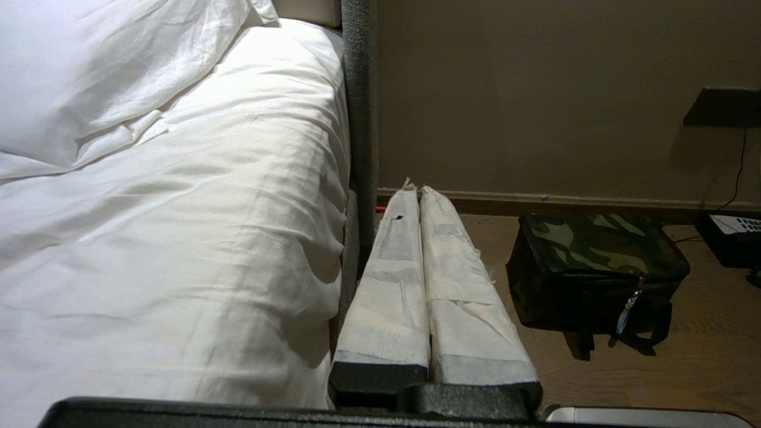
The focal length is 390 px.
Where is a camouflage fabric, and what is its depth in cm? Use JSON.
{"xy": [601, 244], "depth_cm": 82.6}
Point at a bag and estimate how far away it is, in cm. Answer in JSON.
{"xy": [598, 268], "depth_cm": 77.7}
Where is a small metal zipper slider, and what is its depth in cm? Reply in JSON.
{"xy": [638, 293], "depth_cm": 76.9}
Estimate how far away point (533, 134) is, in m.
0.97
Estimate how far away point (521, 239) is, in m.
0.89
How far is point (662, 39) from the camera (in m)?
0.79
